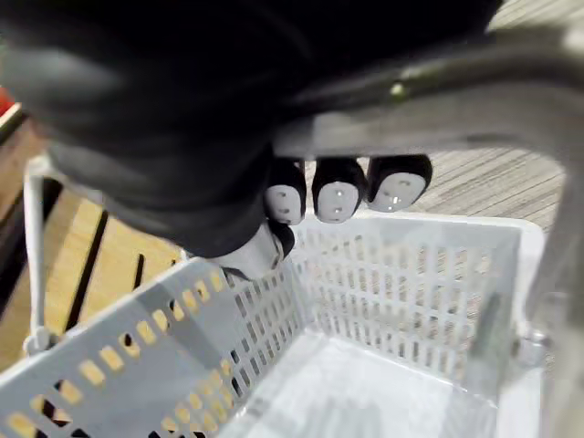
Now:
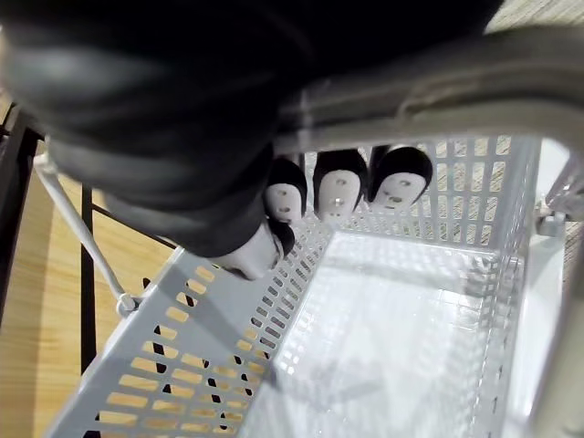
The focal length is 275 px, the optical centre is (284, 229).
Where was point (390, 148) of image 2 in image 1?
on the gripper
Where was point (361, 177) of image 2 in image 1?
on the gripper
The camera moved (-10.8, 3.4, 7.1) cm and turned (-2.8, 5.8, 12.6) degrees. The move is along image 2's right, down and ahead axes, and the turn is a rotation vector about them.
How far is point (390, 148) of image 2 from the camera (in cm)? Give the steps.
Same point in image 1: it moves with the camera, so can't triangulate
Estimated depth ≈ 9.4 cm
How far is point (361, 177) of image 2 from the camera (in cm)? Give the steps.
Same point in image 1: it moves with the camera, so can't triangulate
Estimated depth ≈ 9.1 cm
